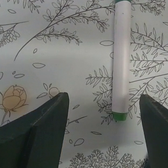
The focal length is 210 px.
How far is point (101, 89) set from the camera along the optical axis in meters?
0.168

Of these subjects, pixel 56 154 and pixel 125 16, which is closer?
pixel 56 154

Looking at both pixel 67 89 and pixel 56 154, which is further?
pixel 67 89

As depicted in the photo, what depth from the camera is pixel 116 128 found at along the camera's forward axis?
17.1 cm

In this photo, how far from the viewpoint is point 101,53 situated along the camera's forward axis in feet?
0.547

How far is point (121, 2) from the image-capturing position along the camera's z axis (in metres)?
0.159

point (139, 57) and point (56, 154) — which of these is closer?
point (56, 154)

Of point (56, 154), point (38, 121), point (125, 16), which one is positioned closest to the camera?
point (38, 121)

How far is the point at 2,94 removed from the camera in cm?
16.2

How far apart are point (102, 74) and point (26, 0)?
0.265 feet

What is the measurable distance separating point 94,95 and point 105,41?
0.044 meters

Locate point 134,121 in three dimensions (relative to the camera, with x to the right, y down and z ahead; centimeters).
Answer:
(4.1, 3.1, 17.2)

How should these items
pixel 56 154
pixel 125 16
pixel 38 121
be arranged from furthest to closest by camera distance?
pixel 125 16
pixel 56 154
pixel 38 121

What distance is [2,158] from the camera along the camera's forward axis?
0.061 metres

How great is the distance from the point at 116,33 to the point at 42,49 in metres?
0.058

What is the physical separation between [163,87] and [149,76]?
0.017 m

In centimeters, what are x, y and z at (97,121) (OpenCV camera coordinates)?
(1.1, 2.9, 16.9)

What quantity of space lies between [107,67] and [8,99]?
7.9 cm

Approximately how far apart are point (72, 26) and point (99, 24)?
21mm

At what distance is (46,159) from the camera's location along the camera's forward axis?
0.103 metres

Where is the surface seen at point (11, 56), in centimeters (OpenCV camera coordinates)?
(-5.4, -2.0, 16.1)

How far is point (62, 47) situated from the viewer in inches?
6.46

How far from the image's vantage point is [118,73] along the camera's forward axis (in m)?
0.166
